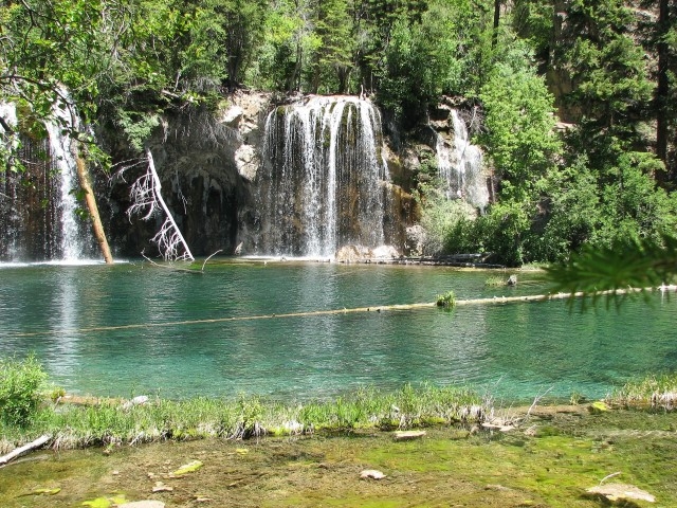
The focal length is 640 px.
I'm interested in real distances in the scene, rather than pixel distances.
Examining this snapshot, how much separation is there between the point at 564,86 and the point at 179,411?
3852 cm

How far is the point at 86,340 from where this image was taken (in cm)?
1343

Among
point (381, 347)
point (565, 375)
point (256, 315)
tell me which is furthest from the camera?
point (256, 315)

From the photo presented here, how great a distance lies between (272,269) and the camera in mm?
27656

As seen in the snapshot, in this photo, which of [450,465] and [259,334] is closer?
[450,465]

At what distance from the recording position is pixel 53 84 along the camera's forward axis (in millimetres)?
6418

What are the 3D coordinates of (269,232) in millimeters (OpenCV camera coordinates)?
(-3946, -1235, 36500)

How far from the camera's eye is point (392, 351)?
12.4 meters

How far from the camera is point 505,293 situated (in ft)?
63.4

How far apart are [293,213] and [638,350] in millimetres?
25246

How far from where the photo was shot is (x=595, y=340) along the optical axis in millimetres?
13312

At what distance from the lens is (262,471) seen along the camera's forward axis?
591 centimetres

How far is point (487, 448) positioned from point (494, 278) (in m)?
16.3

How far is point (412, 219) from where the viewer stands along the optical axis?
35.2 meters

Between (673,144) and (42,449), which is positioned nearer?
(42,449)

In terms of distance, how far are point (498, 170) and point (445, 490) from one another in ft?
98.5

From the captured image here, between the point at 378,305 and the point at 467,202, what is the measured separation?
62.8 feet

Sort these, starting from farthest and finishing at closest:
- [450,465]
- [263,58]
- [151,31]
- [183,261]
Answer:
1. [263,58]
2. [183,261]
3. [151,31]
4. [450,465]

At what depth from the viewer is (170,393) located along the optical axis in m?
9.61

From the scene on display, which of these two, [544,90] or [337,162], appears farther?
[337,162]

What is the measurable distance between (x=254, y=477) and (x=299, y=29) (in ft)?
124

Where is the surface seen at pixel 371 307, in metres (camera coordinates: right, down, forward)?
(0.89, 1.43, 17.19)

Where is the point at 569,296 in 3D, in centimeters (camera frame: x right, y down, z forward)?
(42, 8, 116)
